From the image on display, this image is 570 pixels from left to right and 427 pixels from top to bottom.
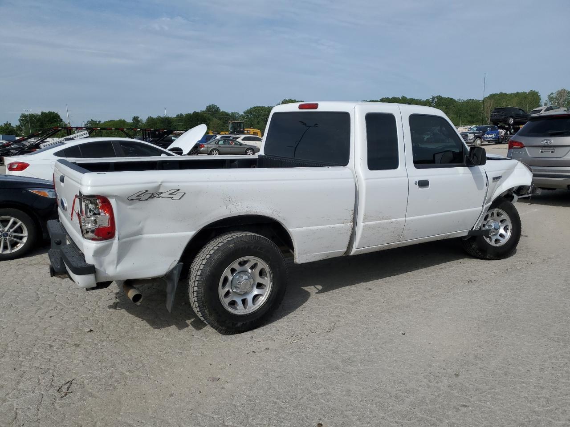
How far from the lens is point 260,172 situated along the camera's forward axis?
12.5 ft

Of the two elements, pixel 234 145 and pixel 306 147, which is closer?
pixel 306 147

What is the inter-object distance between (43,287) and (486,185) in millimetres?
5084

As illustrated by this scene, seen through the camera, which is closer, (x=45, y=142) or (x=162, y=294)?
(x=162, y=294)

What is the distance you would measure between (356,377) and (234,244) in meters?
1.35

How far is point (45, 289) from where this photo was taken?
4.89 m

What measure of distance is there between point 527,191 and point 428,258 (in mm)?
1563

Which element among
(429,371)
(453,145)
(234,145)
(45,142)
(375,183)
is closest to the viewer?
(429,371)

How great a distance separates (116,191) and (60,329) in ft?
5.15

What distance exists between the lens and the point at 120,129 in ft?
38.0

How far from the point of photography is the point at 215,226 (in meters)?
3.75

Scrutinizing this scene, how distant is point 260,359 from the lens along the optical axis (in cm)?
348

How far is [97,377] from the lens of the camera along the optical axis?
10.5 ft

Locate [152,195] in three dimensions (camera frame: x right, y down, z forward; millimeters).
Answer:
(-959, -134, 3334)

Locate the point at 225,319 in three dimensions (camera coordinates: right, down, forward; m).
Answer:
(-0.48, 0.86, 3.72)

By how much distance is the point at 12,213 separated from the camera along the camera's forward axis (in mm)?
5742

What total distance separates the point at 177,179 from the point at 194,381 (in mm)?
1441

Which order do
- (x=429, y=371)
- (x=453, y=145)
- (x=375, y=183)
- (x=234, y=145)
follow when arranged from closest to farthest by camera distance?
1. (x=429, y=371)
2. (x=375, y=183)
3. (x=453, y=145)
4. (x=234, y=145)

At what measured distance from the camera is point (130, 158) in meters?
4.95

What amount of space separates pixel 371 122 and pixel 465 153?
54.2 inches

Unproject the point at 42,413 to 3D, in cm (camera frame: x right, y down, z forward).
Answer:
(-148, 122, 282)

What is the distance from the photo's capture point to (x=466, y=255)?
6113mm

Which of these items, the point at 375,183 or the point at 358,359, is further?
the point at 375,183
